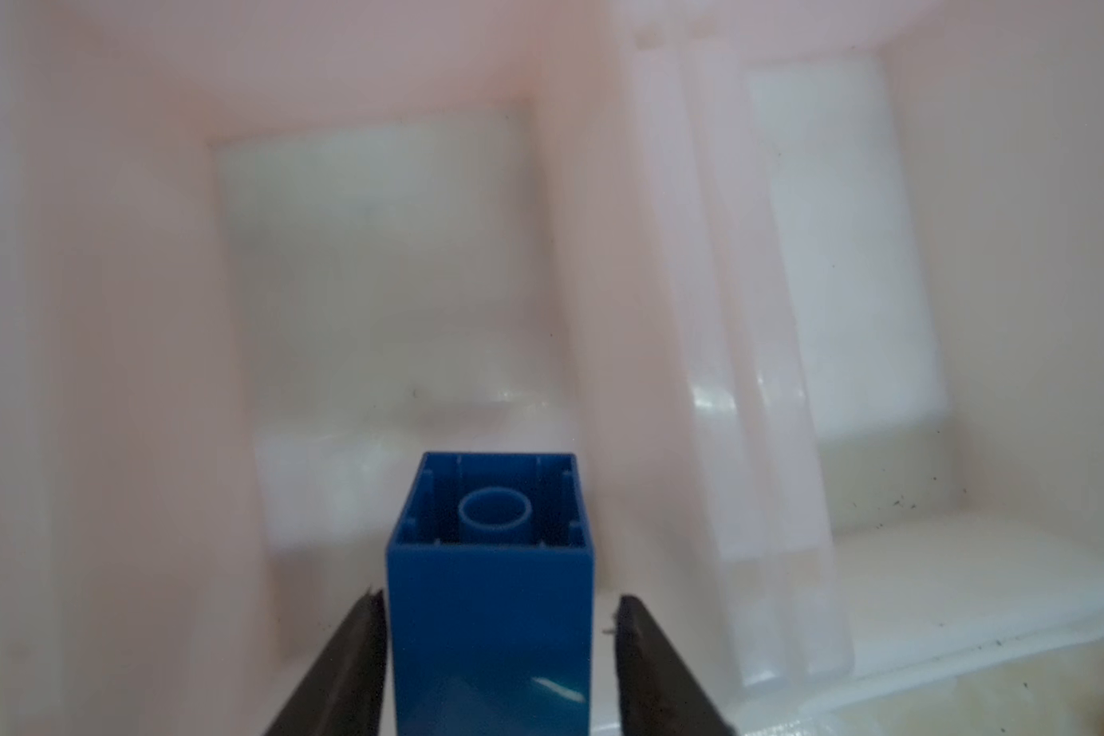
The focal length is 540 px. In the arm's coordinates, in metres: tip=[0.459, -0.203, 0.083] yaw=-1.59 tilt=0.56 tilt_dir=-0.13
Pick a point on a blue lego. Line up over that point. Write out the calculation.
Blue lego: pixel (491, 635)
Where the gripper would land: (495, 623)
Gap right in the picture ~ -0.001 m
Gap up in the picture ~ 0.001 m
Picture right, in the arm's axes = (cos(yaw), sin(yaw)) = (cos(-1.59), sin(-1.59)) = (-0.019, -1.000)
Picture up, in the arm's axes = (-sin(yaw), cos(yaw)) = (1.000, -0.019)
Move = gap right * picture right + gap up * picture up = -0.001 * (-0.019, -1.000) + 0.001 * (1.000, -0.019) = (0.001, 0.001) m
Target = tip + move = (0.459, -0.203) + (0.001, 0.001) = (0.460, -0.202) m
Distance to move = sqrt(0.001**2 + 0.001**2) = 0.001 m
Lined up before moving (within 0.02 m)? 0.001 < 0.02, so yes
